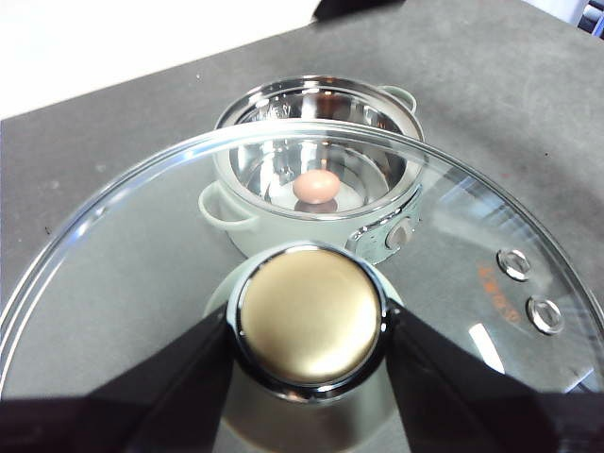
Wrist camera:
the egg at (315, 186) grip opening (mm): 56
the egg at (315, 186) camera distance (mm): 508
the lid at (130, 273) depth estimate (mm): 526
